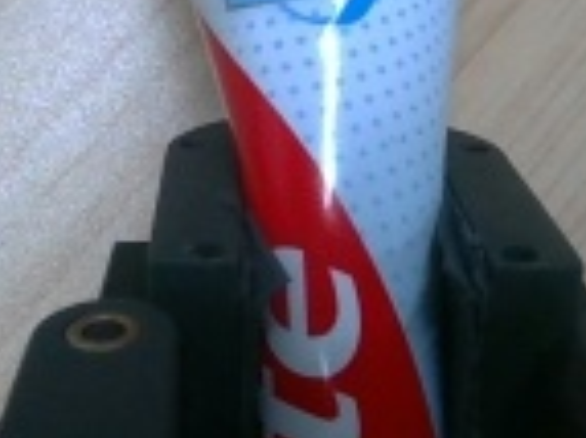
**Question:** What's nearer the camera in this picture, the spot at (489, 202) or the spot at (526, 104)?
**Answer:** Pretty sure it's the spot at (489, 202).

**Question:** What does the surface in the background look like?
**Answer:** Pale, wood-grained surface

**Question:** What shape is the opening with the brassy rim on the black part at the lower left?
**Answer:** Round, like a ring

**Question:** is the spot at (551, 247) closer than 11 cm to the camera
**Answer:** Yes.

**Question:** Estimate depth: the toothpaste tube @ (333, 30).
**Answer:** It's 8.6 cm away.

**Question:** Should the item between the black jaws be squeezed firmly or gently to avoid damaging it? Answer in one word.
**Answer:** Gently

